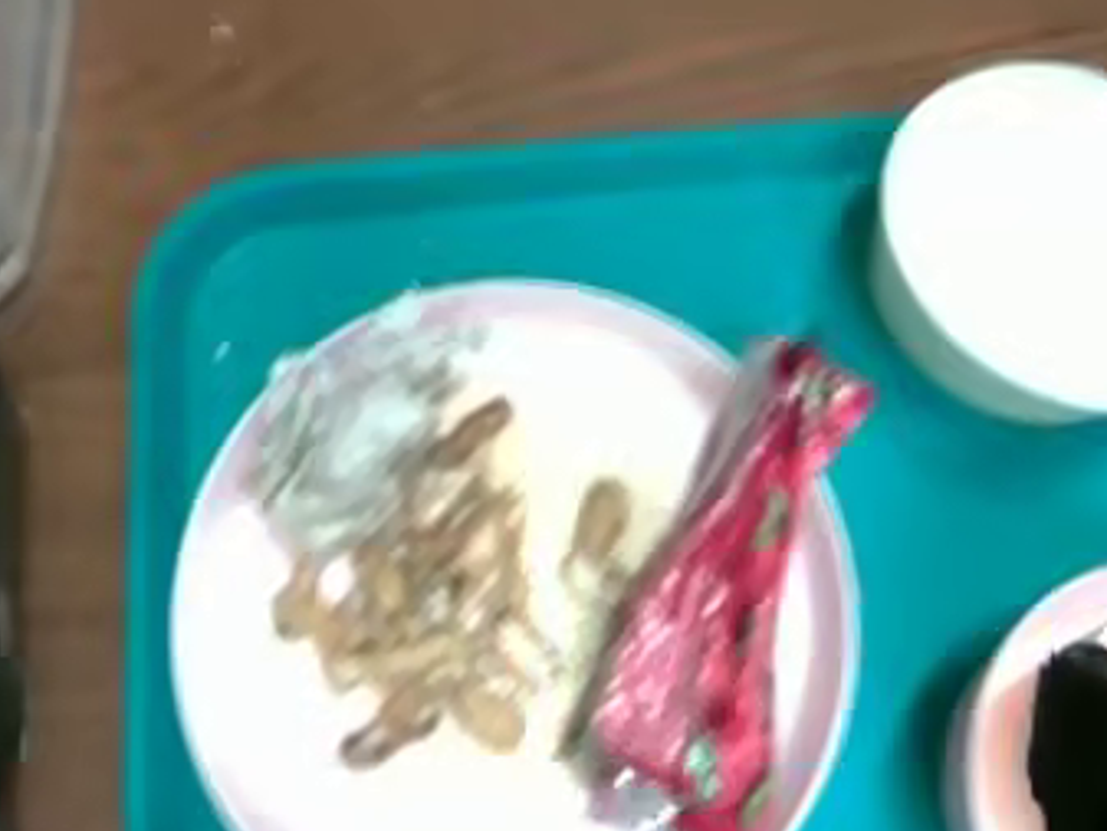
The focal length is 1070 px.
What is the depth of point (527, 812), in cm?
28.1
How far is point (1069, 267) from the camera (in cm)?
36.3
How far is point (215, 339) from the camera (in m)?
0.340
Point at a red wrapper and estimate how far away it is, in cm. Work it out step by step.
Location: (717, 599)
Edge pixels: (668, 799), (773, 341)
Size in pixels = √((773 − 668)² + (799 − 341)²) = 470 px
Real size ≈ 12.6 cm
Distance = focal length × real size ÷ size in pixels = 1070 × 12.6 ÷ 470 = 28.7 cm
